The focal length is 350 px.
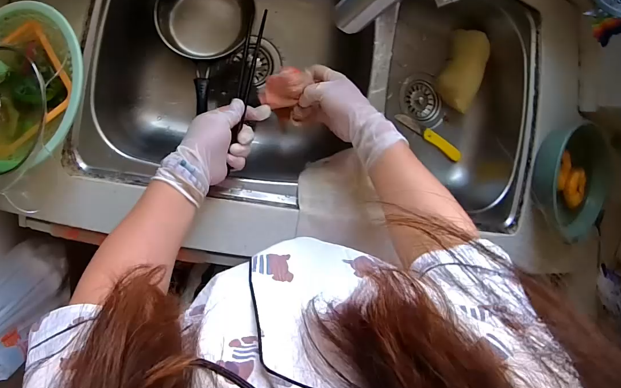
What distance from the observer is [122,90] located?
51.2 cm

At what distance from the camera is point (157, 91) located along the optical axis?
556mm

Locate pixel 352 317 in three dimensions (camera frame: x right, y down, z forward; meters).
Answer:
(0.031, 0.085, 0.234)

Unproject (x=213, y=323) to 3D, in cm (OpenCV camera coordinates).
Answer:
(-7.1, 10.1, 25.1)

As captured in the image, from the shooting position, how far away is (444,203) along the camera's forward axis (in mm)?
391

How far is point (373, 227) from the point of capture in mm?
503

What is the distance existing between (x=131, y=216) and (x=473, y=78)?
2.127ft

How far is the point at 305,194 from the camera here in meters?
0.501

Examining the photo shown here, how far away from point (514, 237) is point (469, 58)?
1.164 feet

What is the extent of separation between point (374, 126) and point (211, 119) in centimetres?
19.3

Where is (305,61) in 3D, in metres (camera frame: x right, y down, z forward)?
(-0.004, -0.253, 0.643)

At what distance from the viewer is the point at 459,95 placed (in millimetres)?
631

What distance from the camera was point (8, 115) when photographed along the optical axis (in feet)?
1.088

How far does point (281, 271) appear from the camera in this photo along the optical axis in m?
0.323

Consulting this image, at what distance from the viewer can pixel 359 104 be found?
42.6 centimetres
